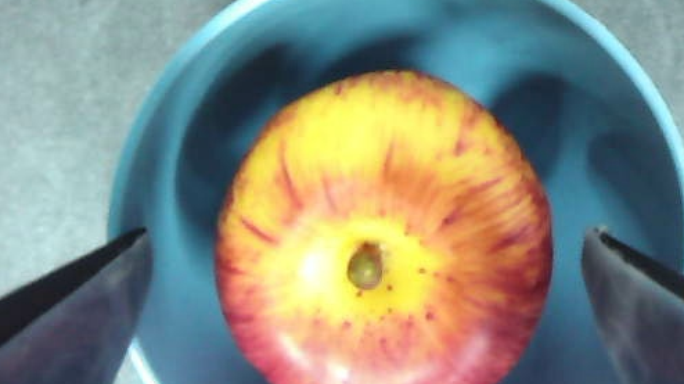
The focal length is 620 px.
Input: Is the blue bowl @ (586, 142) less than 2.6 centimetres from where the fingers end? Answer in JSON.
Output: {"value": false}
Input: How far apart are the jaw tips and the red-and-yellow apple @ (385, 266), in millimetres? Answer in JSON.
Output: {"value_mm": 12}
